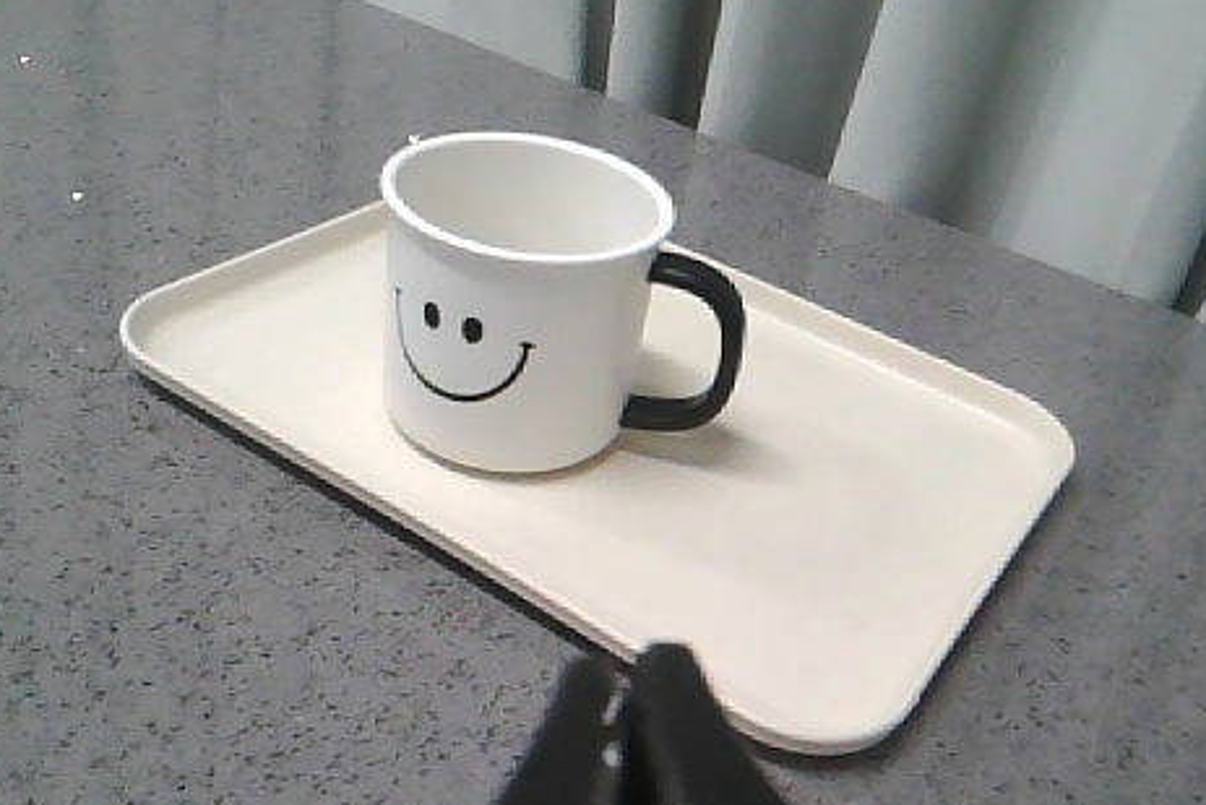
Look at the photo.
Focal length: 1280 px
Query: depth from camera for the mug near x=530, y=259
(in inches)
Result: 14.6 in
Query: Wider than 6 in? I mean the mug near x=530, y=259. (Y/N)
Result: N
